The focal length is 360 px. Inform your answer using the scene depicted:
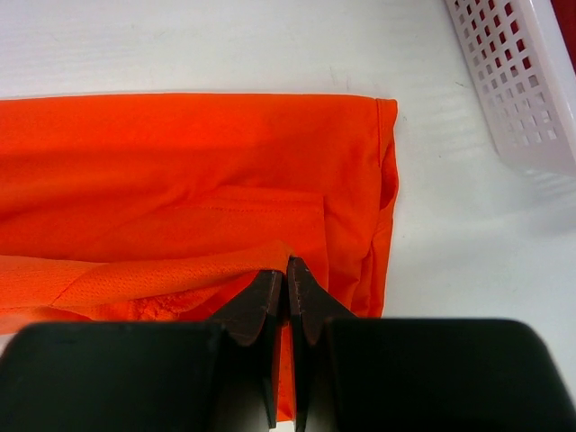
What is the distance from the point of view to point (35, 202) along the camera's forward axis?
222 mm

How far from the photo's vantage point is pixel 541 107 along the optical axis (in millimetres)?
194

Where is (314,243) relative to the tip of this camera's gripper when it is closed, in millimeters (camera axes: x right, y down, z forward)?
(19, -2, 78)

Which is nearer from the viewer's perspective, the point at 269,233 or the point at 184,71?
the point at 269,233

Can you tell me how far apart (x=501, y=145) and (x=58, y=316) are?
306 mm

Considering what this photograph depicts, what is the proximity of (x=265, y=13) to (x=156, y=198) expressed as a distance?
0.502ft

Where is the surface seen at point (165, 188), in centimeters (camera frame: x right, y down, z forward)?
(-7.7, -1.7, 22.7)

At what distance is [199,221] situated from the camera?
22.6cm

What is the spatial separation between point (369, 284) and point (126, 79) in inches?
8.55

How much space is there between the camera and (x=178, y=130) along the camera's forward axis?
0.226 metres

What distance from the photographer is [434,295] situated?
0.264m

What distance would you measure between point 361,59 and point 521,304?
0.224m

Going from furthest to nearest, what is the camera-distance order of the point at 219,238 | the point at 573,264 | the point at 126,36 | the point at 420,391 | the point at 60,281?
the point at 573,264
the point at 126,36
the point at 219,238
the point at 60,281
the point at 420,391

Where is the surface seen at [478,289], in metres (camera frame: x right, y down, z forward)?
(0.147, 0.057, 0.268)

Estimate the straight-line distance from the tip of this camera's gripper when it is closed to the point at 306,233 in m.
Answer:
0.081

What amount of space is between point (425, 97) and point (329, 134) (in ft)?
0.280

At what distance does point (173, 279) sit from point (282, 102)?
5.53 inches

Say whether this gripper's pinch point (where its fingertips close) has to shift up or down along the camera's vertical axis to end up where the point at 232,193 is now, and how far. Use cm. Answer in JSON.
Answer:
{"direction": "up", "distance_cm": 3.5}

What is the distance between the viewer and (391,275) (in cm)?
26.1

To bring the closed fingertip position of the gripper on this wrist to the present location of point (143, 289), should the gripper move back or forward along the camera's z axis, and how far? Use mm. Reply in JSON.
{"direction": "forward", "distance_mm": 25}

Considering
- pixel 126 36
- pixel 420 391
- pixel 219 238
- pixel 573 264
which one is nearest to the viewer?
pixel 420 391

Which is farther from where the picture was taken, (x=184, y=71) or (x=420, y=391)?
(x=184, y=71)

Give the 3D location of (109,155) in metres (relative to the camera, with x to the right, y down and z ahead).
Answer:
(-0.111, -0.038, 0.223)

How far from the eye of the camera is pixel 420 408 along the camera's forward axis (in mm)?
28

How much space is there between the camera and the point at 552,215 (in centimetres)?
27.5

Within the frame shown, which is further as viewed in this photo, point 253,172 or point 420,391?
point 253,172

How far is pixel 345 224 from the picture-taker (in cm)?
23.7
